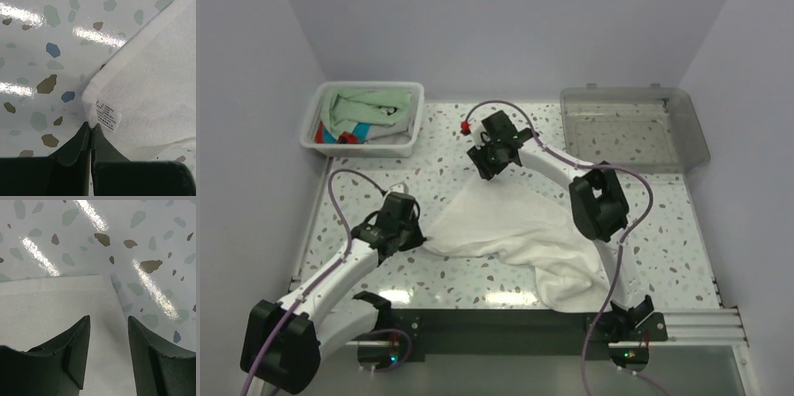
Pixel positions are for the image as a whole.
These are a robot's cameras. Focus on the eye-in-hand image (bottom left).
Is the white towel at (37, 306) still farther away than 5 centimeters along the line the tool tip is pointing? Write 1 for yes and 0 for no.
0
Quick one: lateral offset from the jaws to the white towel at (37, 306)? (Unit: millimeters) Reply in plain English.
The TCP must translate sideways to align with the white towel at (37, 306), by 86 millimeters to the left.
